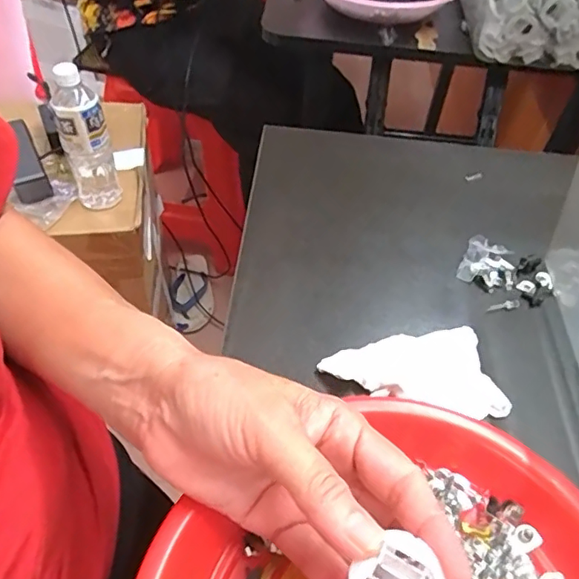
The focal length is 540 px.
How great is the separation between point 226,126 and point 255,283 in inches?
26.14

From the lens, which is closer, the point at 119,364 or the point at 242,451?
the point at 242,451

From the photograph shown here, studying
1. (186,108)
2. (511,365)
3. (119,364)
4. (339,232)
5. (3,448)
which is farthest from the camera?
(186,108)

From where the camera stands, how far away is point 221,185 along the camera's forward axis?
113.9cm

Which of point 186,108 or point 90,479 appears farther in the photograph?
point 186,108

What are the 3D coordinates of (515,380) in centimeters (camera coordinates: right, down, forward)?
(14.4, 5.8, 34.3)

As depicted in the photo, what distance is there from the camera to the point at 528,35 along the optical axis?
57.1 cm

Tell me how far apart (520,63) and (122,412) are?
22.91 inches

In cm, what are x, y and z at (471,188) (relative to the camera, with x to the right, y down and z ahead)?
(16.0, -8.8, 47.2)

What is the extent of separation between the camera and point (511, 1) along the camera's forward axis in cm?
55.1

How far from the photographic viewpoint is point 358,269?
1.304ft

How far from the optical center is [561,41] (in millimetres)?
584

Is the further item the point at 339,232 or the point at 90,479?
the point at 339,232

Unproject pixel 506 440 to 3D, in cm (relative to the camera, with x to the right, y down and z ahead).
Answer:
(11.8, 8.2, 29.2)

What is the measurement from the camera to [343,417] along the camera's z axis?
235mm

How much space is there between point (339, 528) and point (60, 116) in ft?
2.16

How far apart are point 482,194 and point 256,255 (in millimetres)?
209

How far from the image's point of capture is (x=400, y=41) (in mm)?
629

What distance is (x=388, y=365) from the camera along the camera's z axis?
328 mm

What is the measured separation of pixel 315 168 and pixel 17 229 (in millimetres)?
253

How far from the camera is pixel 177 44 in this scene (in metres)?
0.95

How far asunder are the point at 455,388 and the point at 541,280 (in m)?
0.13

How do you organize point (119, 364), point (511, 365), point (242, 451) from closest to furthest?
point (242, 451) < point (119, 364) < point (511, 365)
